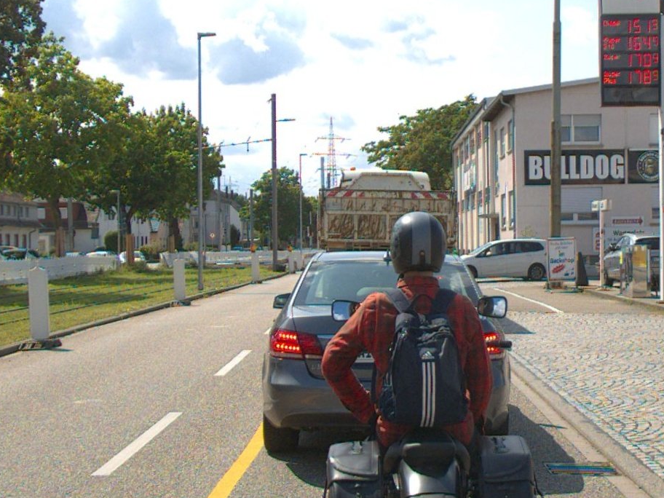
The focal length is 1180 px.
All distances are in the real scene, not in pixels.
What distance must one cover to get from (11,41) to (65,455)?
35.3 meters

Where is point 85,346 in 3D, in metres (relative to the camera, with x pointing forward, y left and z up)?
(18.91, 3.89, -1.48)

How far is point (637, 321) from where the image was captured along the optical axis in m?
21.4

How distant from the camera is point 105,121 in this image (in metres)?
58.3

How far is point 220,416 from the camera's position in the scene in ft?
35.4

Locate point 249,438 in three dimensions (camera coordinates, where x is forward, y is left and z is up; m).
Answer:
(9.55, 0.66, -1.46)

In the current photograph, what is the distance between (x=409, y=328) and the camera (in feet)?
15.3

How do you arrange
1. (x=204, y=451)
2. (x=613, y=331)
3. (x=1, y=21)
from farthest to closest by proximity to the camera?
(x=1, y=21) → (x=613, y=331) → (x=204, y=451)

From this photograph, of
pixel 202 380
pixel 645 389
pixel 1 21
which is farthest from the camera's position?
pixel 1 21

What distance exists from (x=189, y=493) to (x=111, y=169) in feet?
218

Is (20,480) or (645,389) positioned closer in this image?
(20,480)

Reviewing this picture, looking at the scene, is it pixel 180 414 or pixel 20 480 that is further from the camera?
pixel 180 414

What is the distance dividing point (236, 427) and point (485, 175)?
5435cm

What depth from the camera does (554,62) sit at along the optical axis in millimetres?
36418

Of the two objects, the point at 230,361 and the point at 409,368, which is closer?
the point at 409,368

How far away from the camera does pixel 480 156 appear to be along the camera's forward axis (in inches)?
2619

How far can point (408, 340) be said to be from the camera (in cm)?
459

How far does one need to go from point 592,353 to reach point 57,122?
42.8 metres

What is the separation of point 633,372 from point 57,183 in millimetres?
45786

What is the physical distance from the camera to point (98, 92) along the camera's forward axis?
2293 inches

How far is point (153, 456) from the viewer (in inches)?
347

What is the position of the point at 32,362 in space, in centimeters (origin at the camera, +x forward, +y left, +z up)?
(1672, 416, -151)

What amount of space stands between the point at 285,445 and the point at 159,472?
0.97m
